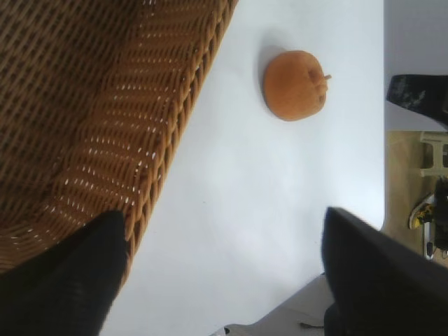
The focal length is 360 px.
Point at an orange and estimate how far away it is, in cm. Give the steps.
Location: (295, 85)
Edges: (273, 58), (315, 113)
Apparent size = √((315 − 273)² + (113 − 58)²) = 69 px
Actual size ≈ 8.3 cm
Distance from the camera = focal length × actual size / apparent size = 360 × 8.3 / 69 = 43.3 cm
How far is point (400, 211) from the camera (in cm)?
217.7
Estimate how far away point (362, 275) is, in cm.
9.5
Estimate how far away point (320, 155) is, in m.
0.525
